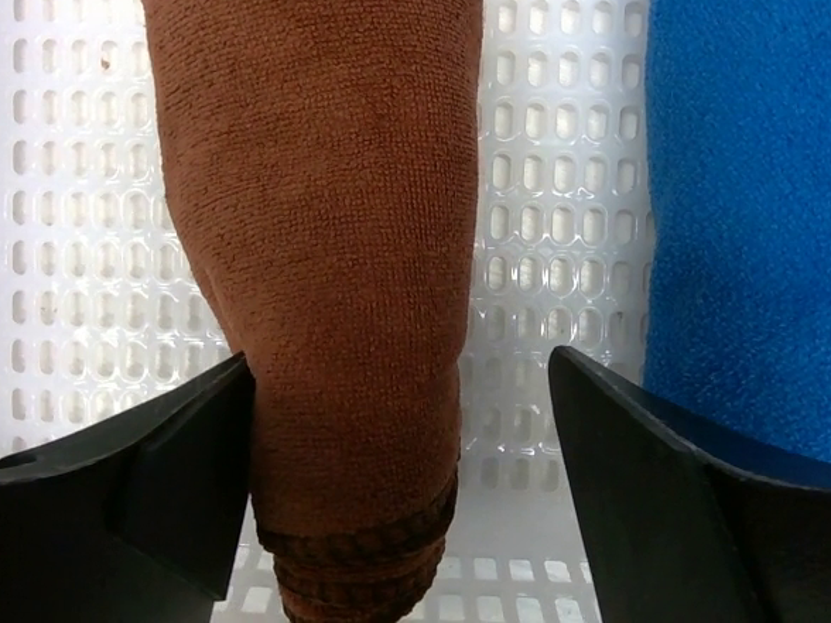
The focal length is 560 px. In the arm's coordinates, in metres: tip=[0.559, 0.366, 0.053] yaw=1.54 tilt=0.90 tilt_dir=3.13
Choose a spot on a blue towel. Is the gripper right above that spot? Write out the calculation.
Blue towel: at (749, 68)
Where the gripper would land: (408, 359)
Gap right in the picture: about 0.079 m
Gap up in the picture: about 0.068 m
Picture right, in the arm's axes = (cos(yaw), sin(yaw)) = (cos(1.54), sin(1.54)) = (0.031, 1.000)
Picture up, in the arm's axes = (-sin(yaw), cos(yaw)) = (-1.000, 0.031)
Move = gap right * picture right + gap up * picture up = 0.079 * (0.031, 1.000) + 0.068 * (-1.000, 0.031) = (-0.066, 0.081) m
Goal = tip + move = (0.559, 0.366) + (-0.066, 0.081) = (0.493, 0.447) m
Distance to move = sqrt((-0.066)^2 + 0.081^2) = 0.104 m
Lined up (within 0.02 m)? 0.104 >= 0.02, so no
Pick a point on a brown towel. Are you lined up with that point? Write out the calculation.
Brown towel: at (315, 65)
Where the gripper would land: (408, 359)
Gap right in the picture: about -0.017 m
Gap up in the picture: about 0.060 m
Picture right, in the arm's axes = (cos(yaw), sin(yaw)) = (cos(1.54), sin(1.54)) = (0.031, 1.000)
Picture up, in the arm's axes = (-sin(yaw), cos(yaw)) = (-1.000, 0.031)
Move = gap right * picture right + gap up * picture up = -0.017 * (0.031, 1.000) + 0.060 * (-1.000, 0.031) = (-0.061, -0.015) m
Goal = tip + move = (0.559, 0.366) + (-0.061, -0.015) = (0.498, 0.351) m
Distance to move = sqrt((-0.061)^2 + (-0.015)^2) = 0.063 m
Lined up (within 0.02 m)? 0.063 >= 0.02, so no
